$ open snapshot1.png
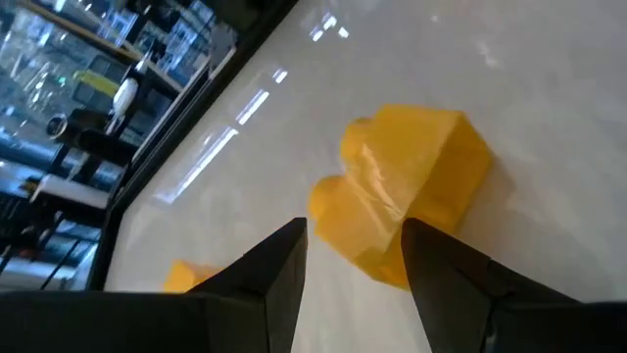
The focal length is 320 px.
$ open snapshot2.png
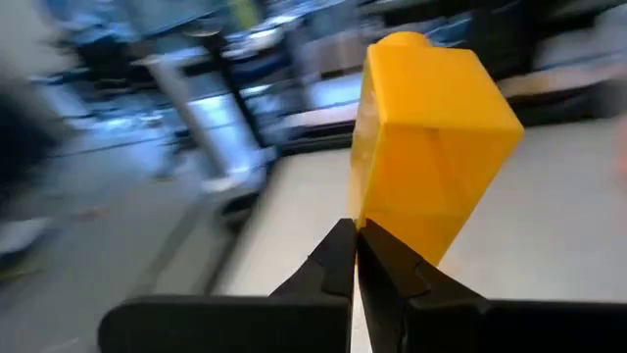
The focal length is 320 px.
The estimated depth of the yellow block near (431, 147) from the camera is 3.1 inches.
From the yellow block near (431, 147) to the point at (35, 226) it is 130.3 inches.
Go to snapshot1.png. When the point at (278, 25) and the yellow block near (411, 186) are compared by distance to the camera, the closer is the yellow block near (411, 186).
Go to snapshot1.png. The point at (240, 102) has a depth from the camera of 13.2 inches.
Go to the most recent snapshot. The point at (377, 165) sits 3.3 inches from the camera.
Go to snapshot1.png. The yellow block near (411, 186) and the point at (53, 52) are 117.9 inches apart.
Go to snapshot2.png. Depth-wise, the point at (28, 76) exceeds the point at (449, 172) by 119.2 inches.
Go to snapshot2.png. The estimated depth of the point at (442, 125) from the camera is 2.9 inches.
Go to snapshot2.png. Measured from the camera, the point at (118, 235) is 86.2 inches away.
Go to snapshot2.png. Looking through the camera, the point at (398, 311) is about 2.4 inches away.
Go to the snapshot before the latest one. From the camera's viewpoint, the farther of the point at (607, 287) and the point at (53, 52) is the point at (53, 52).
